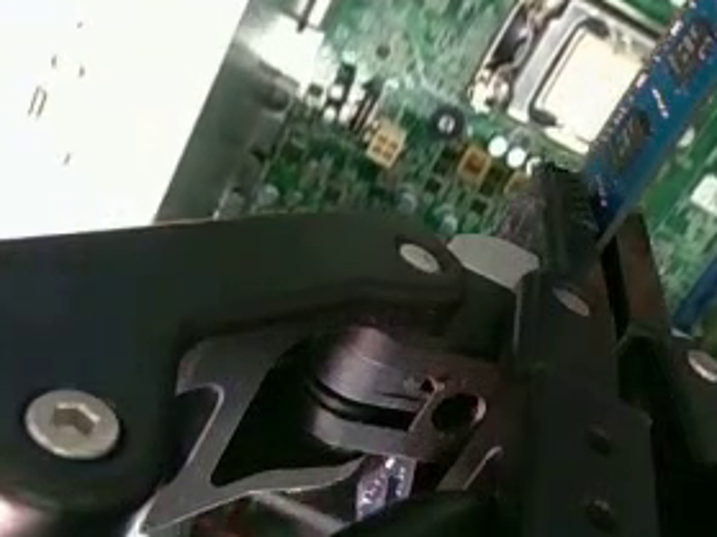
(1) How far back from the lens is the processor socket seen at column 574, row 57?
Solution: approximately 330 mm
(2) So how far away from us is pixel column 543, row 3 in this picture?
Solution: approximately 327 mm
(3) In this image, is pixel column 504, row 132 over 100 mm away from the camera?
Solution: yes
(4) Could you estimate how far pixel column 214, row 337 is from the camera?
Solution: approximately 94 mm
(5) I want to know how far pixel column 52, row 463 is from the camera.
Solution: approximately 73 mm
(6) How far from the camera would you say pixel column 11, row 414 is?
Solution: approximately 76 mm
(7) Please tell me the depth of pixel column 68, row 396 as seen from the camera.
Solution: approximately 79 mm
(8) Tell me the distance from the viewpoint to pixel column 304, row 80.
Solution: approximately 356 mm
